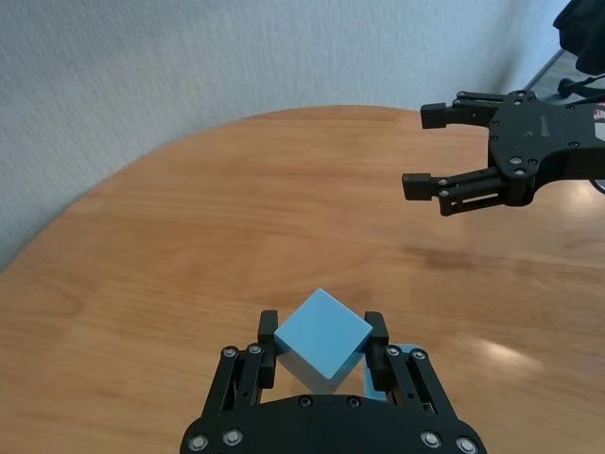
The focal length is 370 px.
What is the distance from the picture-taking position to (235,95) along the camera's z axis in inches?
21.09

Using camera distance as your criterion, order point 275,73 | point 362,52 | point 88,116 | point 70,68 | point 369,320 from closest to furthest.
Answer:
point 369,320
point 70,68
point 88,116
point 275,73
point 362,52

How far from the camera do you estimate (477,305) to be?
276mm

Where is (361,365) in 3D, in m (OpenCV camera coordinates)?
(0.044, 0.093, 0.255)

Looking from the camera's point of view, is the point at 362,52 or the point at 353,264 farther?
the point at 362,52

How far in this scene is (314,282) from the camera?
309 mm

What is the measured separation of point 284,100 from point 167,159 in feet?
0.801

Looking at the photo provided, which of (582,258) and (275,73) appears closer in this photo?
(582,258)

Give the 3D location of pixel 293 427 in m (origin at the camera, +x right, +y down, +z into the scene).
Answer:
(-0.001, 0.053, 0.099)

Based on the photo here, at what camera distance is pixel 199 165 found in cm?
43.9

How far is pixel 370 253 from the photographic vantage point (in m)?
0.322

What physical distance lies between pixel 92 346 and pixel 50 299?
0.077 m

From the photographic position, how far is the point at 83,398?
0.265m

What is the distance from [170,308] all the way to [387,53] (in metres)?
0.701

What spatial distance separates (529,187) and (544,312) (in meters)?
0.105

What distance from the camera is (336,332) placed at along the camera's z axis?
0.519ft

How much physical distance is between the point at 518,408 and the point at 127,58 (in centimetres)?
47.6

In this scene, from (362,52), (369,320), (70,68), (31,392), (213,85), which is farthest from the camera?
(362,52)

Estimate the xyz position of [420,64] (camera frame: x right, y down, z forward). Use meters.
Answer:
(0.298, -0.406, 0.900)

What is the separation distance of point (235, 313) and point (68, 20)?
32.2 centimetres

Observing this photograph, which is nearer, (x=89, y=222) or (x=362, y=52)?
(x=89, y=222)

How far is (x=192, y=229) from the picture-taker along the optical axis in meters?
0.370

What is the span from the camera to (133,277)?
337 millimetres
